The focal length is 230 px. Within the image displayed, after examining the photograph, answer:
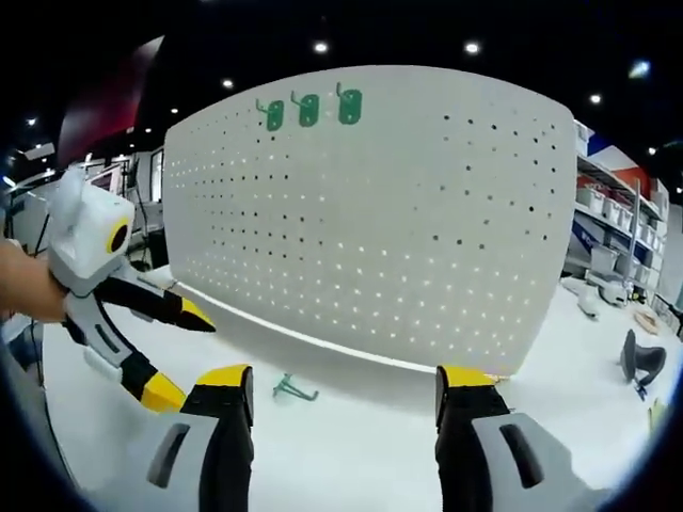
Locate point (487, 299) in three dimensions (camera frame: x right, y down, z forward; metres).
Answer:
(0.159, 0.040, 0.215)

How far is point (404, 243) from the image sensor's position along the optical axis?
0.763 feet

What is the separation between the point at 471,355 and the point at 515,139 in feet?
0.856

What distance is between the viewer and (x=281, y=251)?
0.291m

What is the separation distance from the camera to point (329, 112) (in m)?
0.214

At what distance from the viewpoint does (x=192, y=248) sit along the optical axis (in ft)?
1.218

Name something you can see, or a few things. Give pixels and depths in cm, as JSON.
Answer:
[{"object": "pegboard", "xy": [406, 213], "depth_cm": 22.3}, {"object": "hook", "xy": [290, 388], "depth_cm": 22.3}]

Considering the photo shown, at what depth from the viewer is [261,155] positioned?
10.21 inches

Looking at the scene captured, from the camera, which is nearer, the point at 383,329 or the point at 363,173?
the point at 363,173

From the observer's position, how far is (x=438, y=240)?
0.718 ft

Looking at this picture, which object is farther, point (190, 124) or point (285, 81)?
point (190, 124)

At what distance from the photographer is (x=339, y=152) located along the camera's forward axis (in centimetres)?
22.6

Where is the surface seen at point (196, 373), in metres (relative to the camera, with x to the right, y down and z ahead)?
(-0.191, 0.142, 0.219)

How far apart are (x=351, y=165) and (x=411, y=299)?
16.2cm

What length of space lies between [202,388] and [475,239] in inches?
9.75

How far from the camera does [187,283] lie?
0.416m

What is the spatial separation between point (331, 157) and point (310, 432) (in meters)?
0.292
